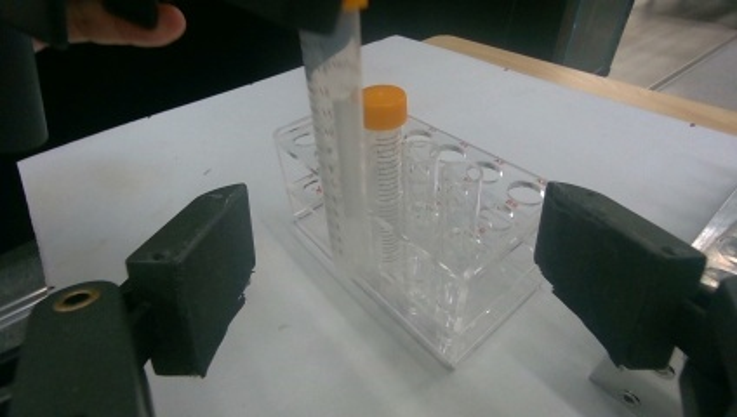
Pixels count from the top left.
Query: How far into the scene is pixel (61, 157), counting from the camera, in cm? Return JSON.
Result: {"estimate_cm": 36.6}
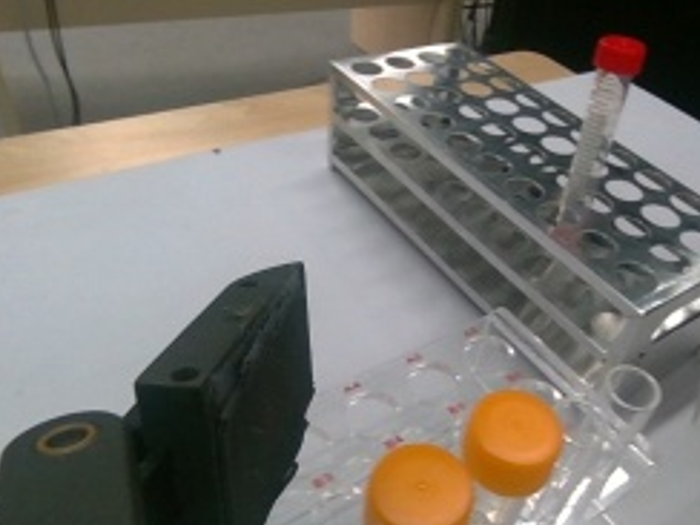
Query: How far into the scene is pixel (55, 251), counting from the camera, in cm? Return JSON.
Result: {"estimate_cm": 35.2}
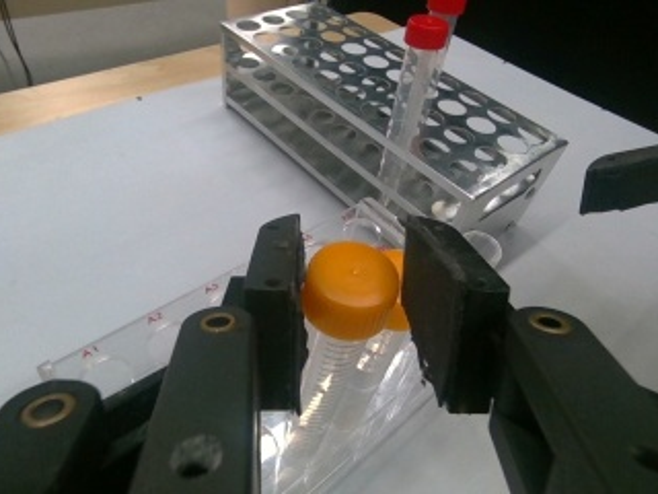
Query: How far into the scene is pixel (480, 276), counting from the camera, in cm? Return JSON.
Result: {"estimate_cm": 7.8}
